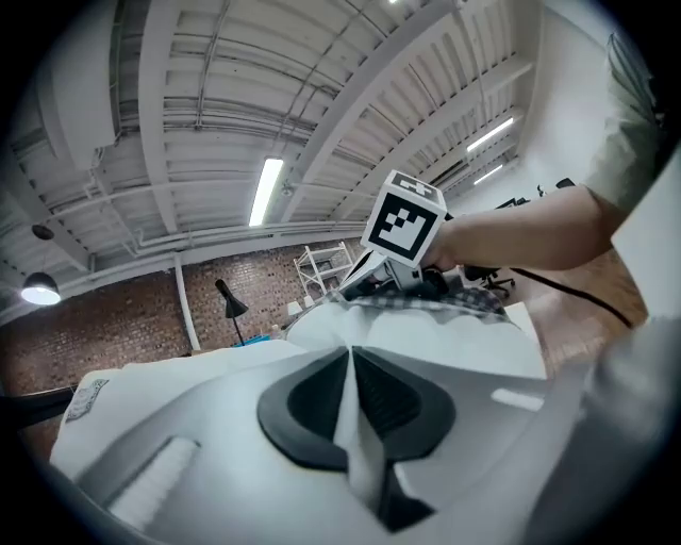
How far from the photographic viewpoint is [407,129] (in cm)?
220.9

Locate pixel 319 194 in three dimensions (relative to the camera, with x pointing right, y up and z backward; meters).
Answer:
(-0.522, 1.516, -3.096)

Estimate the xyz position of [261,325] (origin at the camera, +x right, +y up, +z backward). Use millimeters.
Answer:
(-1438, -971, -2494)

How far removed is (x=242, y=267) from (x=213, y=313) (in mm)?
941

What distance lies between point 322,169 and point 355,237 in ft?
8.222

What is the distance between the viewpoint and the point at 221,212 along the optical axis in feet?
7.426

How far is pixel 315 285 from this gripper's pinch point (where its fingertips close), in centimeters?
335.8

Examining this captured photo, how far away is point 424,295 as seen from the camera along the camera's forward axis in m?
0.186

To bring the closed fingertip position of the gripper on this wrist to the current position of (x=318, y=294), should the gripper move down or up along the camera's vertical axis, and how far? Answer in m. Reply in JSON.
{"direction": "down", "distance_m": 0.493}

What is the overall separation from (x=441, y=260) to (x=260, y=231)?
3.199 metres

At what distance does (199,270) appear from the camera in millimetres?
2165

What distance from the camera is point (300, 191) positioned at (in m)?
2.299

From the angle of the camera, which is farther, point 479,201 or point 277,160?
point 479,201

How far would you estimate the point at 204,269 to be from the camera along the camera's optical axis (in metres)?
2.229

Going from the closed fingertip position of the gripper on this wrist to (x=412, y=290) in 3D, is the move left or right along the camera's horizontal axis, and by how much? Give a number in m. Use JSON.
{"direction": "right", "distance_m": 0.073}

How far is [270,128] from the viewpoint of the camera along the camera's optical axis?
1.439 meters

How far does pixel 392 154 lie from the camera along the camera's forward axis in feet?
8.757

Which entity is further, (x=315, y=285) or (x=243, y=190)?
(x=315, y=285)

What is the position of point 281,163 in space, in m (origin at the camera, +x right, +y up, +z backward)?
(-0.654, 1.078, -1.418)

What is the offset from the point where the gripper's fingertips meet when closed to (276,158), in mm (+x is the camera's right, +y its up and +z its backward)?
(-696, 1152, -1238)

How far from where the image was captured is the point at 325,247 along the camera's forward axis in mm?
4015

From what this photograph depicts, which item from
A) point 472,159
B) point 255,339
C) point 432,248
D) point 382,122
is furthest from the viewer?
point 472,159

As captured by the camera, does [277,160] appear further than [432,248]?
Yes

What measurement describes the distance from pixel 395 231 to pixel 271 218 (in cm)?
335.6

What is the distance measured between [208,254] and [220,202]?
0.937 meters

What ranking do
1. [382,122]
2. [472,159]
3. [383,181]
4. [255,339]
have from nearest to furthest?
1. [255,339]
2. [382,122]
3. [383,181]
4. [472,159]

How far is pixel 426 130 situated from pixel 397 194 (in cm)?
338.9
